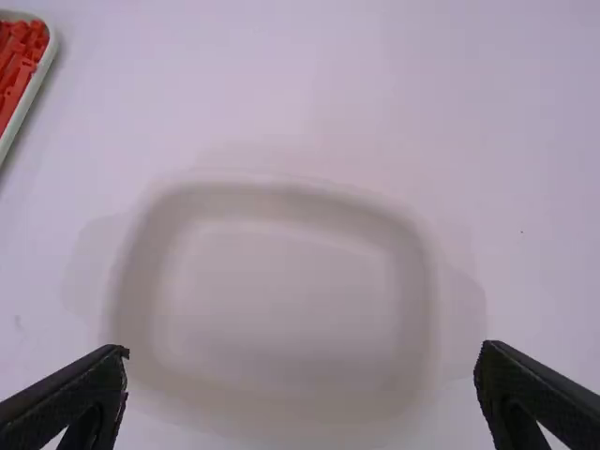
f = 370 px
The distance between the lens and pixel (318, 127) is 293 millimetres.
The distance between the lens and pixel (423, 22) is 337 millimetres.
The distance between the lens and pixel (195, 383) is 221 millimetres.
